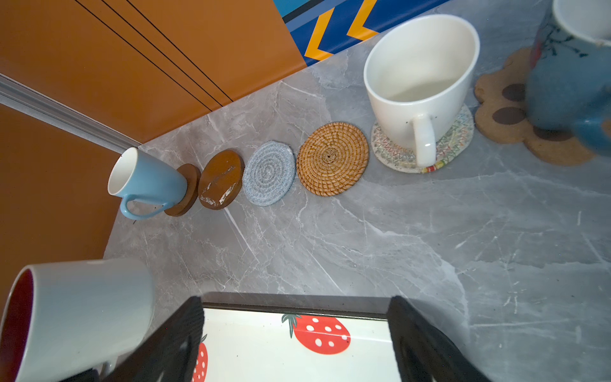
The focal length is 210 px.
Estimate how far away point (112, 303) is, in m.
0.179
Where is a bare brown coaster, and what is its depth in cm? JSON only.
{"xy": [220, 178], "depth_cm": 39.7}
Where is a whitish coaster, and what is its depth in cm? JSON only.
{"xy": [457, 138], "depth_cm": 23.3}
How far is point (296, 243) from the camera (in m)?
0.293
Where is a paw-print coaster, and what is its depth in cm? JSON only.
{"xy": [489, 99], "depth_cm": 23.0}
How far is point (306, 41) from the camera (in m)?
0.389
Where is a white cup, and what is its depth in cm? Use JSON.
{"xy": [420, 83], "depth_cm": 22.2}
